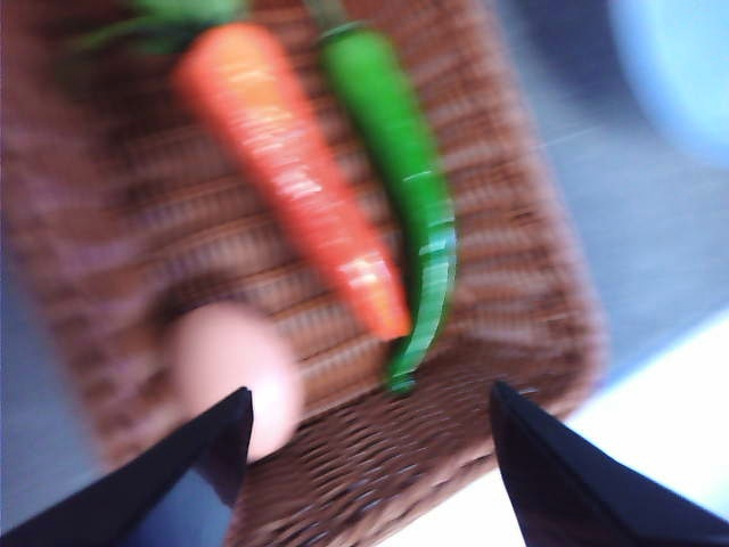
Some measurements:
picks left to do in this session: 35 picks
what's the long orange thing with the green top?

it looks like a carrot.

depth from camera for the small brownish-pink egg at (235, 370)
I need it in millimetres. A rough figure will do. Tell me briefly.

Maybe 187 millimetres.

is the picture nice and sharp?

no, it's pretty blurry, and the bottom right corner is washed out.

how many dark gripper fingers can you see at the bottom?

there are two dark gripper fingers.

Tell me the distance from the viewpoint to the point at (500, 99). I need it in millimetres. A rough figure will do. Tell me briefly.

Depth: 225 millimetres.

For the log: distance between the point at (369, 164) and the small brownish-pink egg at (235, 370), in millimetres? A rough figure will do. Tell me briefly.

Somewhere around 118 millimetres.

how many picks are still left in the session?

35 picks

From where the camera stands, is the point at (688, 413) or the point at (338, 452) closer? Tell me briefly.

Closer: the point at (338, 452)

